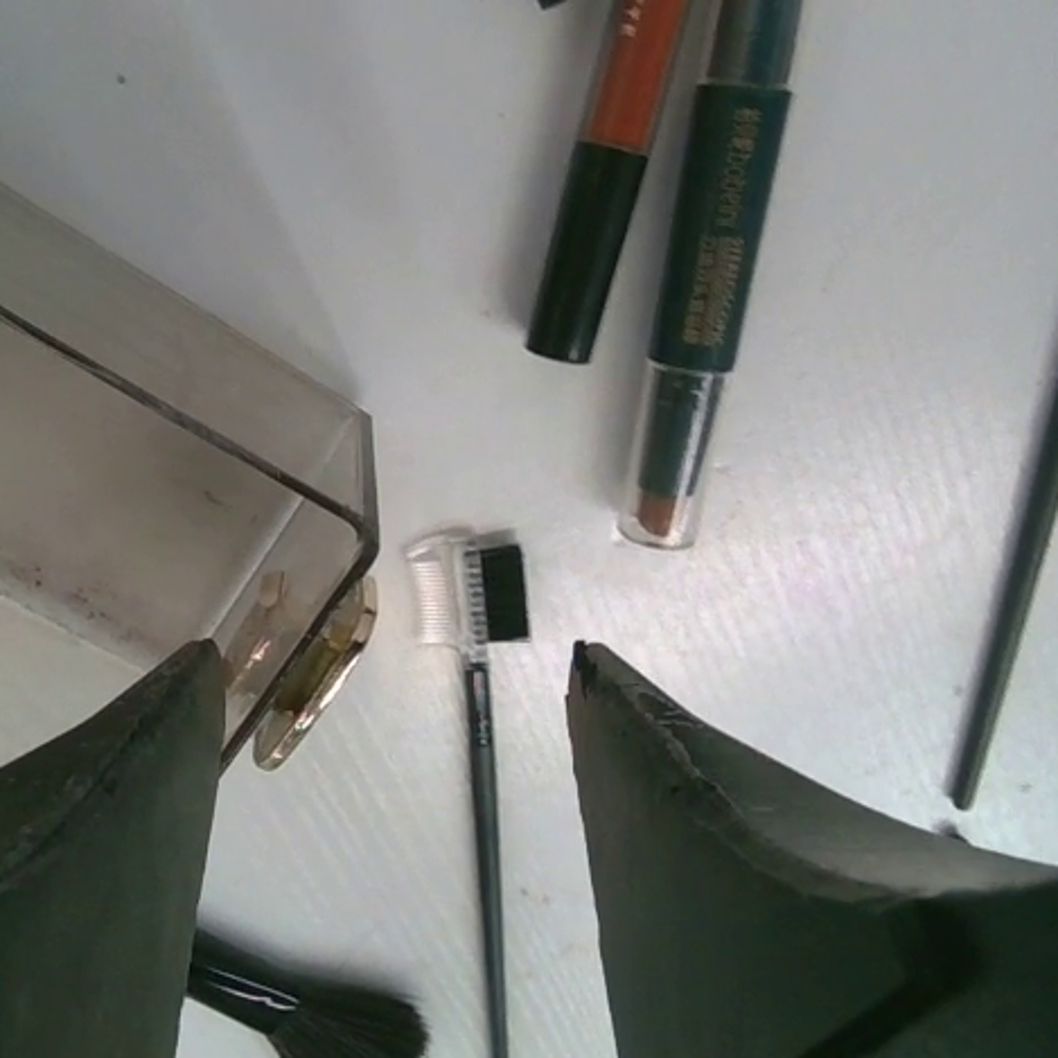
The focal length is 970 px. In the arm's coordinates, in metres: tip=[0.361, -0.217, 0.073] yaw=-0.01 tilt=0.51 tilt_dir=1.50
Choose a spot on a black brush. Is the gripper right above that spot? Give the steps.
Black brush: pixel (344, 1032)
Going straight down, the gripper lands at: (388, 521)
Gap right in the picture ≈ -0.014 m
Gap up in the picture ≈ -0.140 m
Picture right, in the arm's axes = (cos(yaw), sin(yaw)) = (cos(-0.01), sin(-0.01)) = (1.000, -0.010)
Picture up, in the arm's axes = (-sin(yaw), cos(yaw)) = (0.010, 1.000)
Move = gap right · picture right + gap up · picture up = -0.014 · (1.000, -0.010) + (-0.140) · (0.010, 1.000) = (-0.015, -0.140) m
Goal = tip + move = (0.361, -0.217) + (-0.015, -0.140) = (0.346, -0.357) m
Length of the move = √((-0.015)² + (-0.140)²) = 0.141 m
Lined up (within 0.02 m)? 0.141 ≥ 0.02, so no
